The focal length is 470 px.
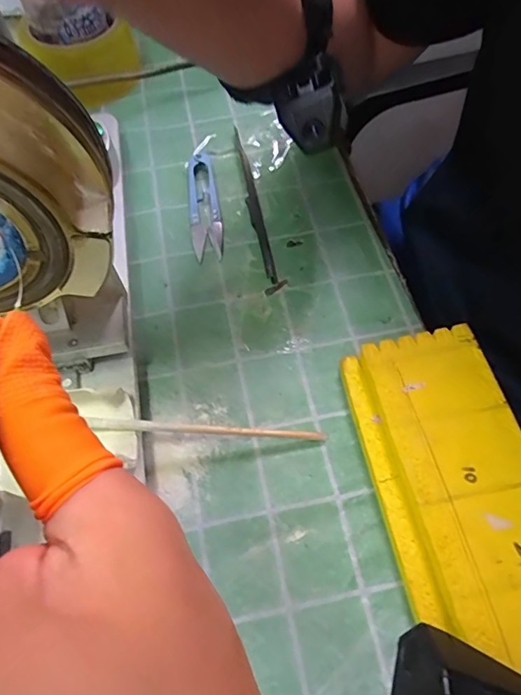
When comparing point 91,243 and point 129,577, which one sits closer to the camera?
point 129,577

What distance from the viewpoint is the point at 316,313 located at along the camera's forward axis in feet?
1.047

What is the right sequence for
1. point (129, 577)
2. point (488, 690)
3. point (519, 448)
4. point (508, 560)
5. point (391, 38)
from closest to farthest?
point (129, 577) < point (488, 690) < point (508, 560) < point (519, 448) < point (391, 38)

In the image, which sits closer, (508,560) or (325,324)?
(508,560)

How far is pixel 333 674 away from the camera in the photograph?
22.2cm

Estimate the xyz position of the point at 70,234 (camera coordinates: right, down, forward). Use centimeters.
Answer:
(-7.0, -4.2, 17.3)

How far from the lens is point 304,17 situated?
241 mm

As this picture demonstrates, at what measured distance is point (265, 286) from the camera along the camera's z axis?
13.01 inches

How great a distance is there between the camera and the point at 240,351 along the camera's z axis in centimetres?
30.8

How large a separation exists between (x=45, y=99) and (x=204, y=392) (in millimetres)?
184

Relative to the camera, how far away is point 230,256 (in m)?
0.345

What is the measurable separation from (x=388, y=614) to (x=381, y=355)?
0.444 feet

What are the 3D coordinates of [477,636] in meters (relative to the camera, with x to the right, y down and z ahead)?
(0.097, 0.129, 0.208)

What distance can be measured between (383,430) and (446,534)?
0.061 metres

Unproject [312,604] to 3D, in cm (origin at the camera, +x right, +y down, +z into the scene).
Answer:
(2.7, 13.1, 23.8)

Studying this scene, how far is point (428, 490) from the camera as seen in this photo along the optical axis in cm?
23.7

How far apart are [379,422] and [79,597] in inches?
8.05

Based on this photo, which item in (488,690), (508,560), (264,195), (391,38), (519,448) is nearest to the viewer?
(488,690)

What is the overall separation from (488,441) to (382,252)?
6.13 inches

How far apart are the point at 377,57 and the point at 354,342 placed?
0.637ft

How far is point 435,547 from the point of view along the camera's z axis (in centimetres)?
22.5

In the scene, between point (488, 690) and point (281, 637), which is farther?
point (281, 637)

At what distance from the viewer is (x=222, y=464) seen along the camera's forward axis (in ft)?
0.897
